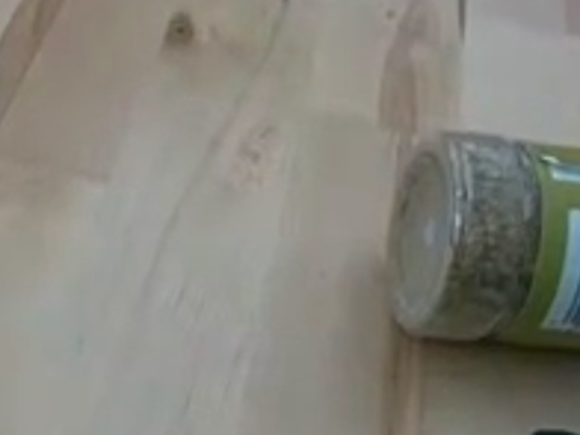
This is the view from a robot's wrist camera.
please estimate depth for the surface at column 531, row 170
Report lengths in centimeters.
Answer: Depth: 20.5 cm.
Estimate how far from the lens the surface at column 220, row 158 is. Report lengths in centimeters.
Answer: I'd say 25.4 cm.
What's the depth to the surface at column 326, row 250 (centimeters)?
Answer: Roughly 24.0 cm from the viewpoint.
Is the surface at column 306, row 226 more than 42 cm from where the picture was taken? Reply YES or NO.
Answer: NO
